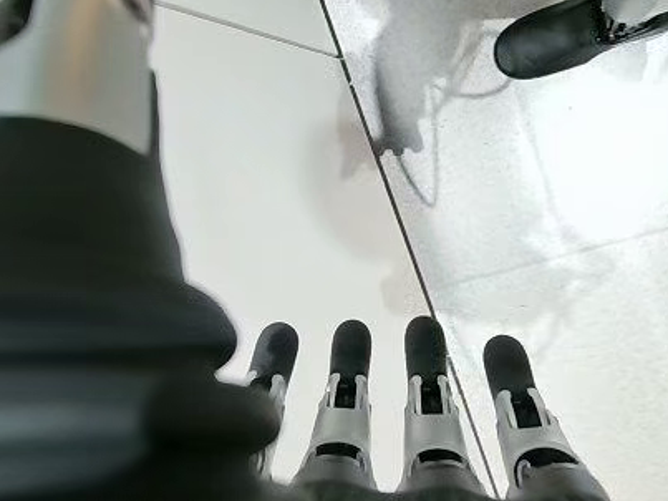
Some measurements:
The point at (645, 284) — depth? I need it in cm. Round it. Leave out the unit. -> 58
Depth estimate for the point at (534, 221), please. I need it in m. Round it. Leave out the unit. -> 0.59
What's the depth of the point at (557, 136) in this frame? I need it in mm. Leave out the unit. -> 560
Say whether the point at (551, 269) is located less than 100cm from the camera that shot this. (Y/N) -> Y
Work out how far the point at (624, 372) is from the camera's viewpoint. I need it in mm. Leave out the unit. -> 609
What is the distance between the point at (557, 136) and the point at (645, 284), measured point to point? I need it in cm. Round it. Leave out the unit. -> 20
